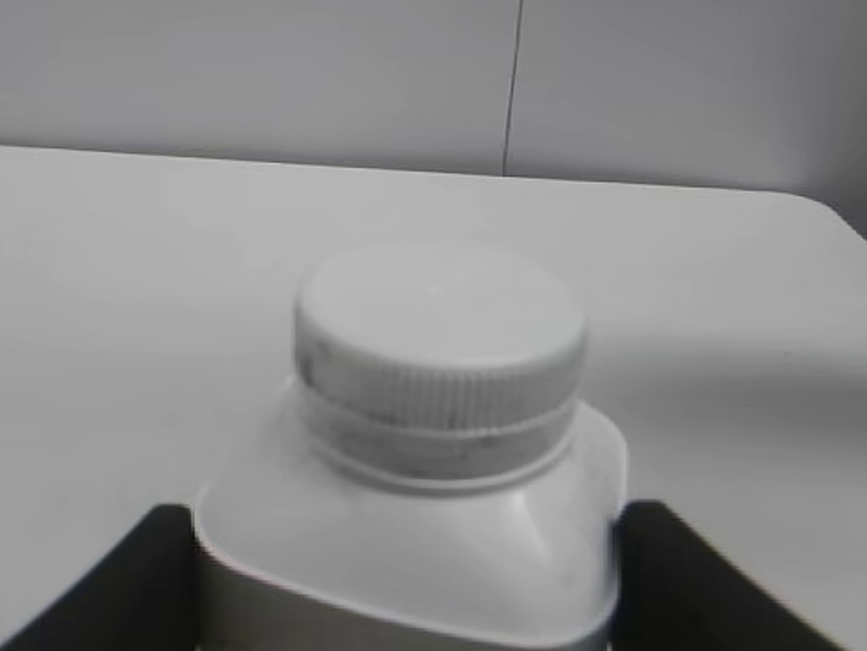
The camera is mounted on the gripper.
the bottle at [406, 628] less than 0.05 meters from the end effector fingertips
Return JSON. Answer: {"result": true}
